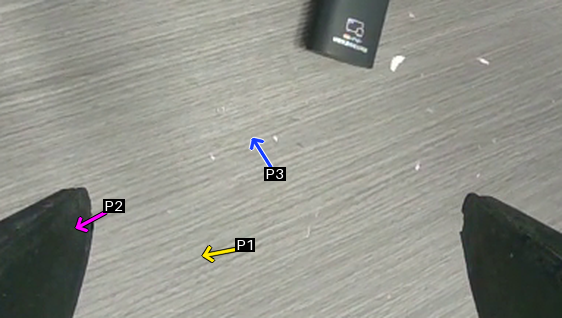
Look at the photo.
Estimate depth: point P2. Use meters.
0.143 m

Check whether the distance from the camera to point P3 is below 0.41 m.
Yes

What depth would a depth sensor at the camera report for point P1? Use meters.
0.314 m

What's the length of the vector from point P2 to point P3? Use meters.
0.177 m

